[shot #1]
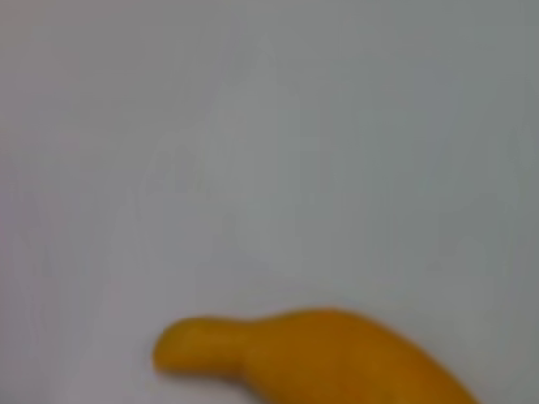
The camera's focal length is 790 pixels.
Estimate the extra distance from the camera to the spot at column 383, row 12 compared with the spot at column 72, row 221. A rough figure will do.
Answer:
About 6 centimetres
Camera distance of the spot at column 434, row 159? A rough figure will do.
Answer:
About 28 centimetres
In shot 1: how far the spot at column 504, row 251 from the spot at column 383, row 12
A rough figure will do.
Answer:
About 11 centimetres
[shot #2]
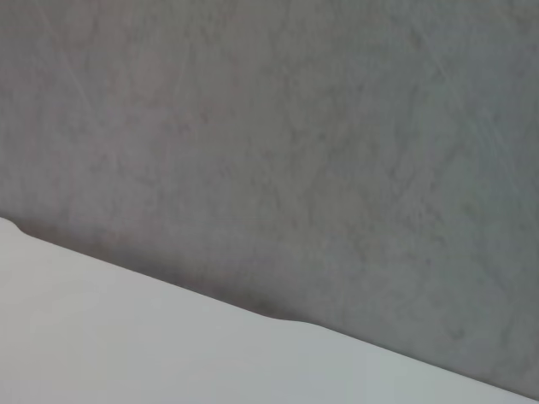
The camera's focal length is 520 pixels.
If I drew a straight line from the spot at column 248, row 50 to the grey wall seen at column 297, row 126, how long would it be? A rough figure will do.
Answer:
About 10 centimetres
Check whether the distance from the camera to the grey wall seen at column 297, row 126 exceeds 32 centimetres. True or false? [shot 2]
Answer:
True
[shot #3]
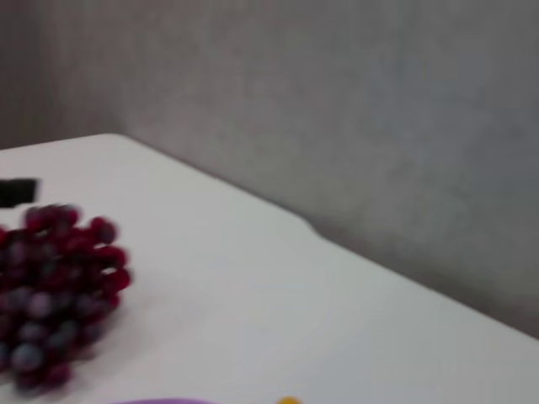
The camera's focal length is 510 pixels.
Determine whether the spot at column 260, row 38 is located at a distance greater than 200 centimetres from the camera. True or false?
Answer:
False
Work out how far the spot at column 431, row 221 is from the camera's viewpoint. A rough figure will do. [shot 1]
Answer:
About 26 centimetres
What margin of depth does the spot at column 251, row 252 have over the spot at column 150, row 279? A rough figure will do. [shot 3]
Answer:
About 7 centimetres
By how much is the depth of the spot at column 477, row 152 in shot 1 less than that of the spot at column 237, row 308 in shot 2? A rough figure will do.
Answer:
27 centimetres
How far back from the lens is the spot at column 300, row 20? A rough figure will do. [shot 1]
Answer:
About 30 centimetres
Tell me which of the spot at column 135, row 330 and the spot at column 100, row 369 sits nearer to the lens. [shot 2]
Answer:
The spot at column 100, row 369
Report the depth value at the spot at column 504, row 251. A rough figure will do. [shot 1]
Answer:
About 26 centimetres
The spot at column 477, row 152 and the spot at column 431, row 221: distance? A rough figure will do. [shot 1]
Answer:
About 3 centimetres
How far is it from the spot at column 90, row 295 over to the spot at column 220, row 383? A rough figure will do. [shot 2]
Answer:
About 17 centimetres
